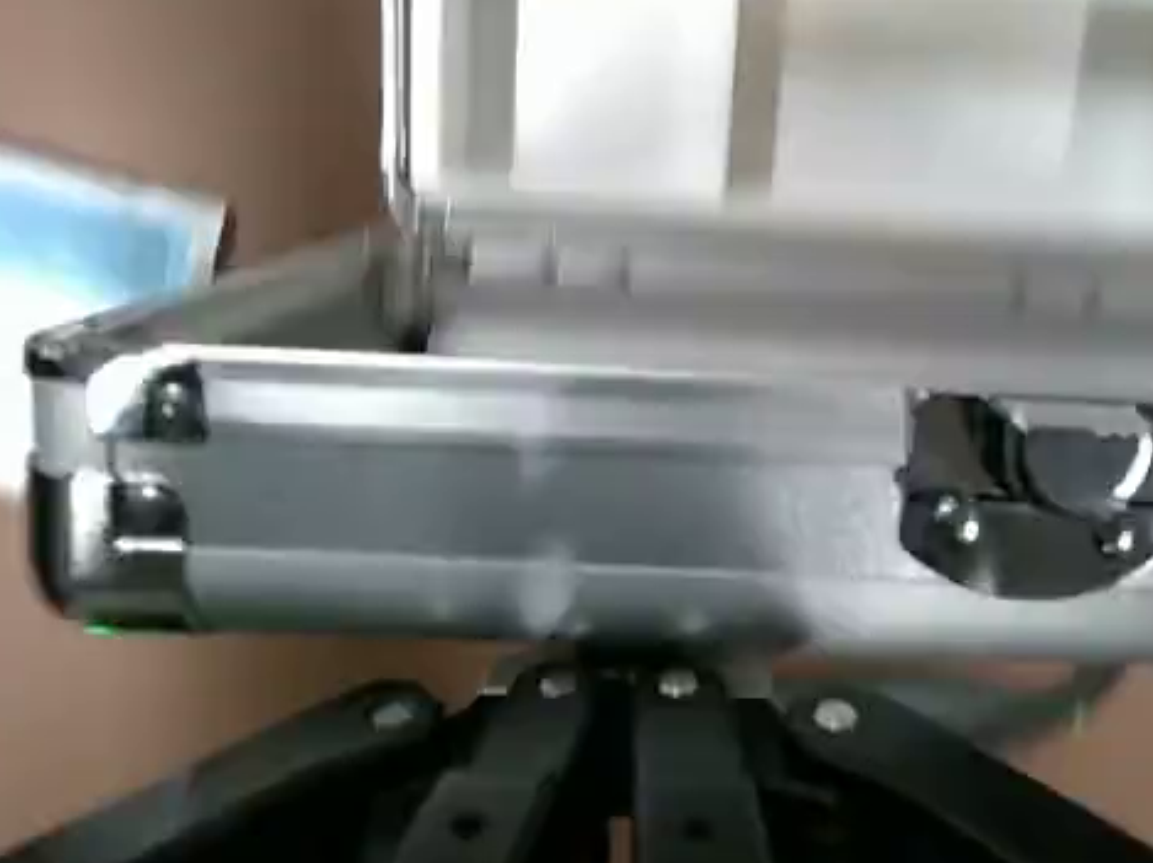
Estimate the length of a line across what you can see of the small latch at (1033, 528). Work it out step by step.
Real size ≈ 2.1 cm
Edge pixels: (1029, 599), (1041, 405)
Apparent size = √((1041 − 1029)² + (599 − 405)²) = 194 px
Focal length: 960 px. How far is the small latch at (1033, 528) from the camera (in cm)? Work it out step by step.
Distance = focal length × real size / apparent size = 960 × 2.1 / 194 = 10.4 cm
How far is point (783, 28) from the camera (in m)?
0.274
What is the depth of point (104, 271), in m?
0.377
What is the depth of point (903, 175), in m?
0.278
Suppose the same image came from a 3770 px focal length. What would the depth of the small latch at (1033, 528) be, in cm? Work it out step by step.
Distance = focal length × real size / apparent size = 3770 × 2.1 / 194 = 40.8 cm
